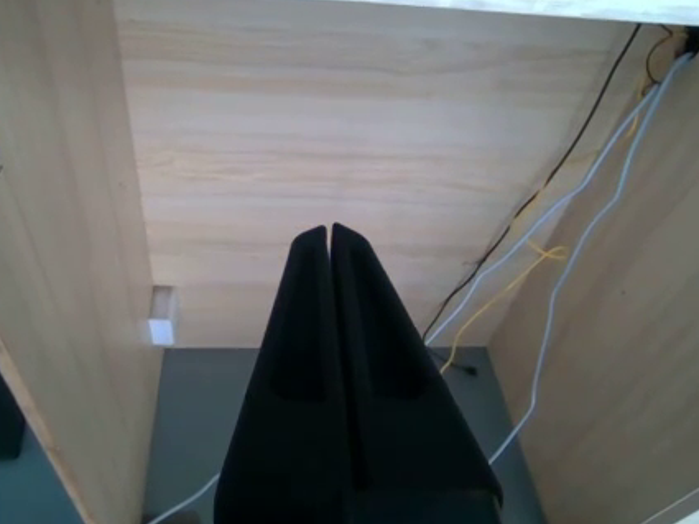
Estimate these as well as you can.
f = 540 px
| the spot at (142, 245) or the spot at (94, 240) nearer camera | spot at (94, 240) |
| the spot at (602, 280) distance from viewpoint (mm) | 868 |
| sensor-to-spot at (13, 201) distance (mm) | 348 |
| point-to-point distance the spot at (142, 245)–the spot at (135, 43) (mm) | 302 |
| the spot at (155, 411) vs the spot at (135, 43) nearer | spot at (135, 43) |
